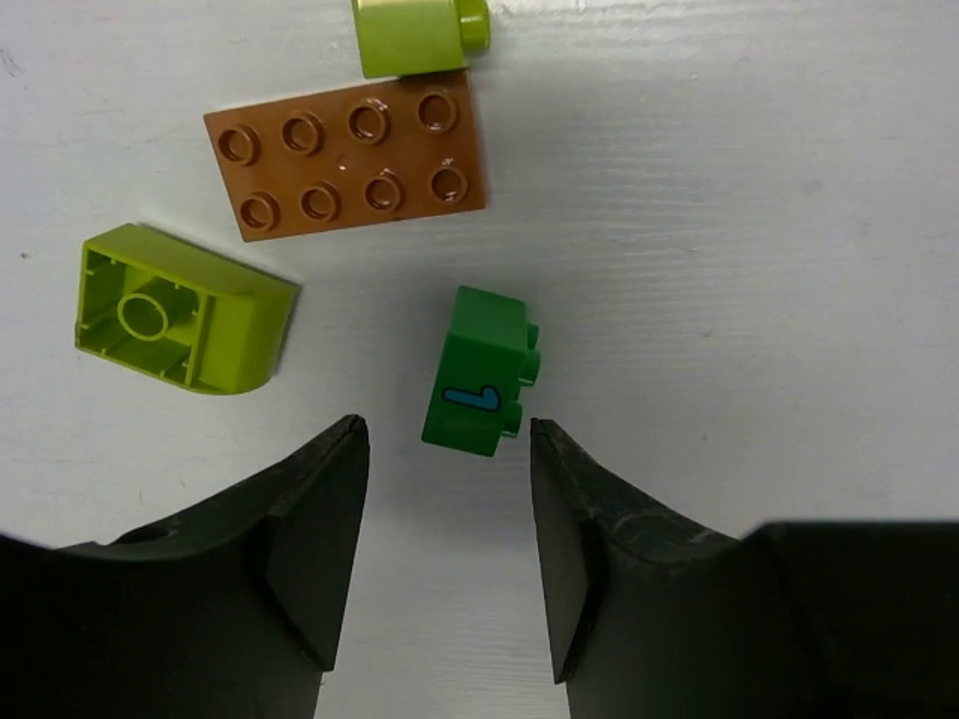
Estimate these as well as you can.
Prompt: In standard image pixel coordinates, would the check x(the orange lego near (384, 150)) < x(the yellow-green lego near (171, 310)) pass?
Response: no

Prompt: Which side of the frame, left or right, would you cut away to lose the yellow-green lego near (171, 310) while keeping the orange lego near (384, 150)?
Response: left

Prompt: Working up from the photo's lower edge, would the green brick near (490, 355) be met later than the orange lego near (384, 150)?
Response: no

